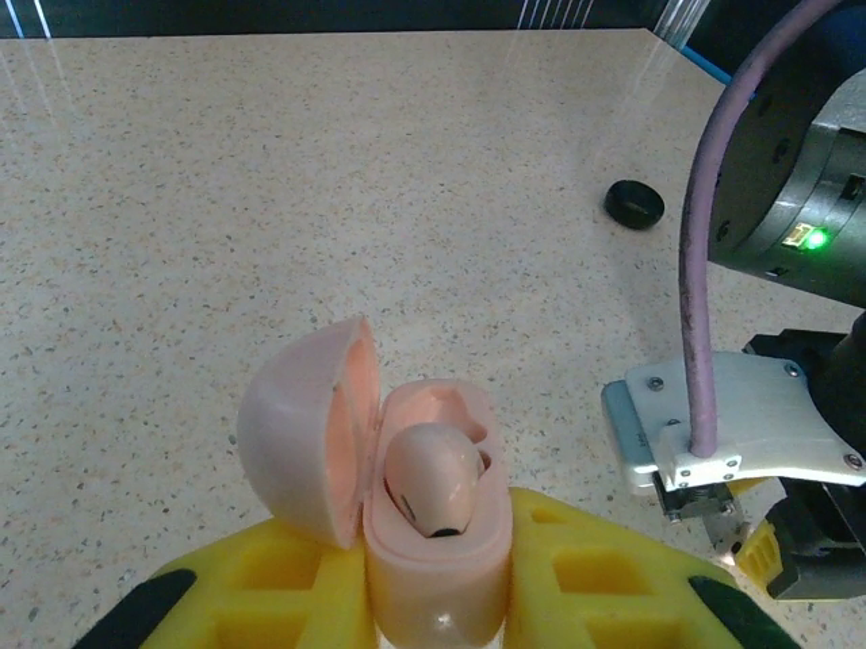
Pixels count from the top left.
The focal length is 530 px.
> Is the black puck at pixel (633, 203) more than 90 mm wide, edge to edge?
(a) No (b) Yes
a
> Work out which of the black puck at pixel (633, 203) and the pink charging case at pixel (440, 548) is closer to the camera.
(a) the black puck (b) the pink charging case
b
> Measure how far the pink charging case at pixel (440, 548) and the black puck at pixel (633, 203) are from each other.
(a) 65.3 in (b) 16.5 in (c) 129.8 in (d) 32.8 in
b
